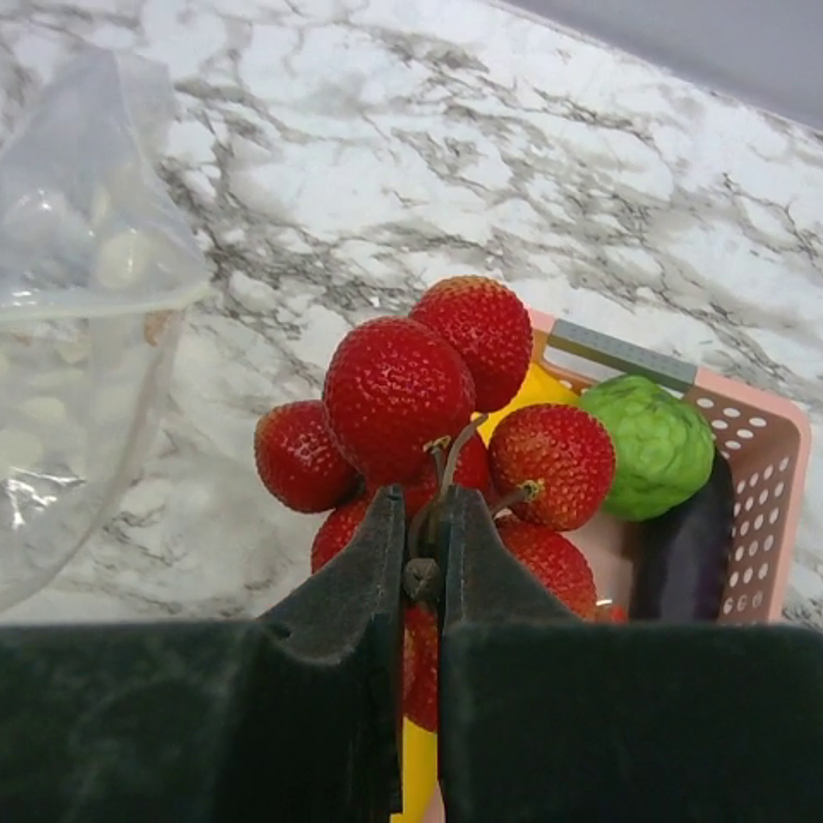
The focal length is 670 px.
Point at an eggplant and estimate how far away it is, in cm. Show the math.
Location: (679, 564)
Endpoints: (638, 532), (731, 540)
Size in the image = √((731 - 638)² + (540 - 532)²) = 93 px
Actual size ≈ 4.9 cm
Distance = focal length · actual size / size in the image = 670 · 4.9 / 93 = 35.3 cm
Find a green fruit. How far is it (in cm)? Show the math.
Location: (660, 436)
Endpoints: (635, 376), (666, 509)
Size in the image = √((666 - 635)² + (509 - 376)²) = 137 px
Actual size ≈ 6.9 cm
Distance = focal length · actual size / size in the image = 670 · 6.9 / 137 = 33.7 cm
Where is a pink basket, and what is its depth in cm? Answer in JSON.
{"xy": [760, 429], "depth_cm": 36.4}
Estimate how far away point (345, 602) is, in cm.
8.4
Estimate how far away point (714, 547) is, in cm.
35.8
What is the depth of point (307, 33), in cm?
54.6
